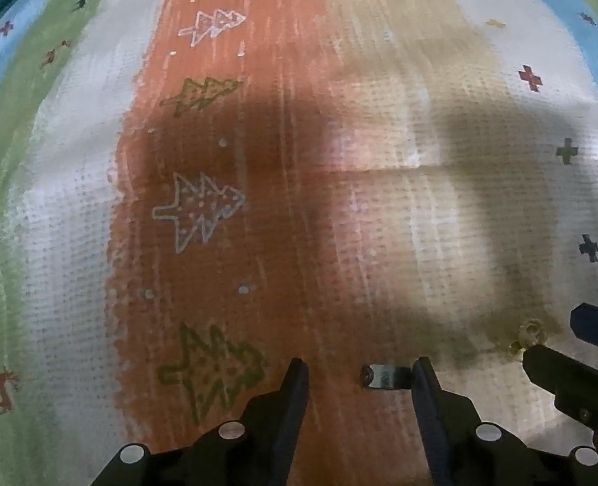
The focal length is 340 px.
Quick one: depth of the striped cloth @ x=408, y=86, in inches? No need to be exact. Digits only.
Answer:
6
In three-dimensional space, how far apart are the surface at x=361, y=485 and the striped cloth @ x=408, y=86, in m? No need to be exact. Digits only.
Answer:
0.18
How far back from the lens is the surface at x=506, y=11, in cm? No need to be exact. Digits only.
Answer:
18
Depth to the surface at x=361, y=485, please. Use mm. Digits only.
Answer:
104
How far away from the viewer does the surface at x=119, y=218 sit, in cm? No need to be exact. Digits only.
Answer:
14
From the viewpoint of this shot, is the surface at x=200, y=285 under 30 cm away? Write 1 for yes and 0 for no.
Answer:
1
